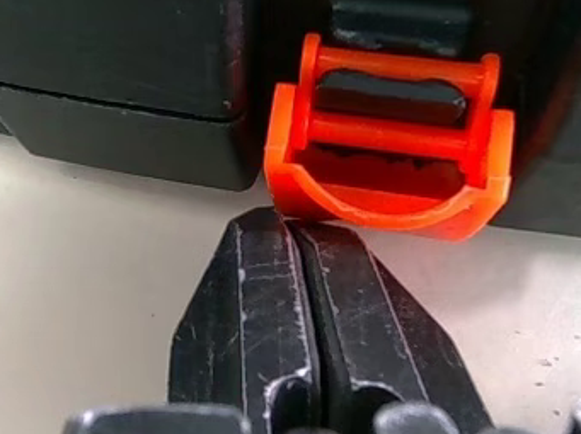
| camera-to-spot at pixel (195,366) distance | 6.4cm. |
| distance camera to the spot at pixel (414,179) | 8.5cm. |
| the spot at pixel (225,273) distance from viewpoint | 7.8cm. |
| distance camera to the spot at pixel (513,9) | 7.8cm. |
